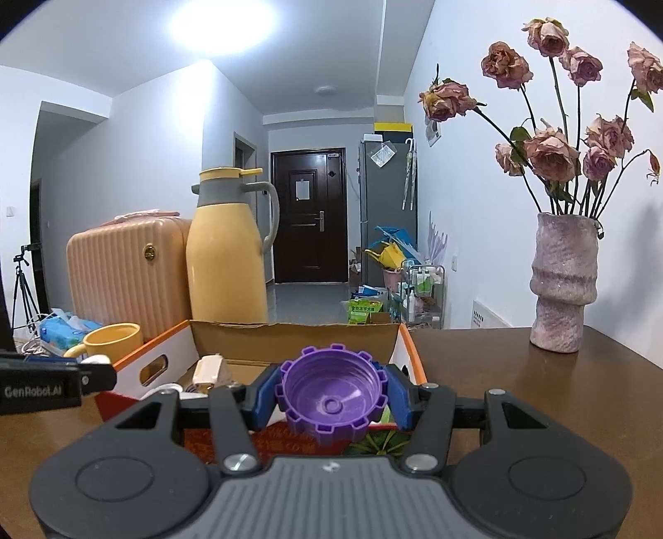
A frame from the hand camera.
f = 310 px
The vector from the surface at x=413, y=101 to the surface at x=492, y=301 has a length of 2.374 meters.
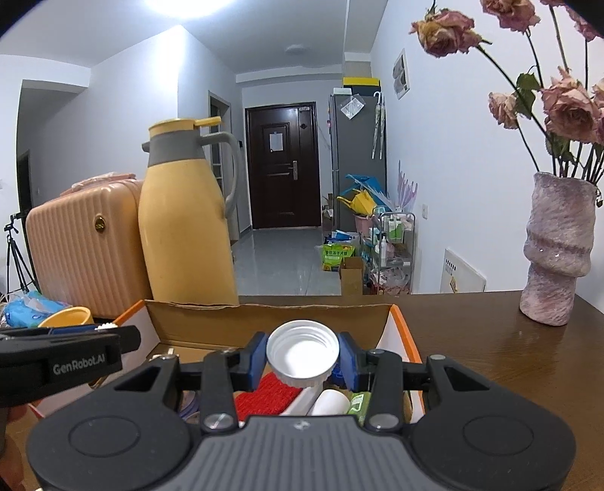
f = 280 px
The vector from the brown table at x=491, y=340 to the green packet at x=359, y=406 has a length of 0.244 meters.
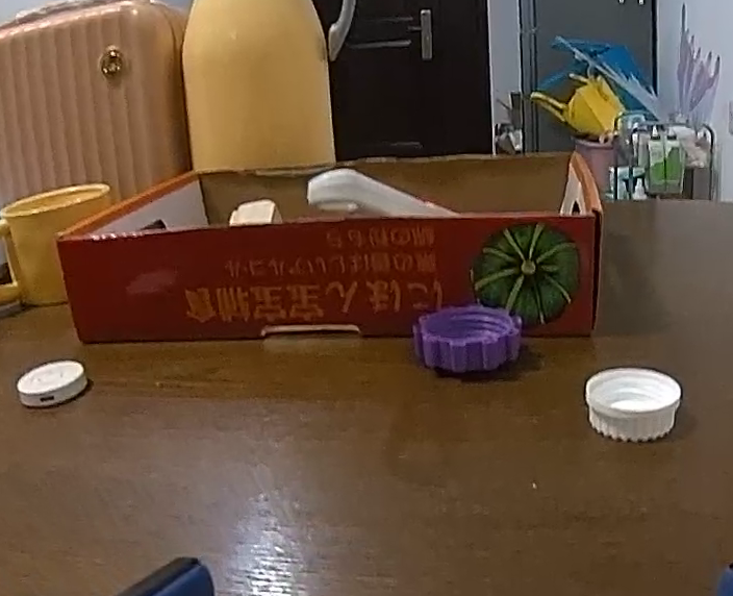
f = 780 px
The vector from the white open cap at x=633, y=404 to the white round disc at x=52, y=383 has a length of 0.301 meters.
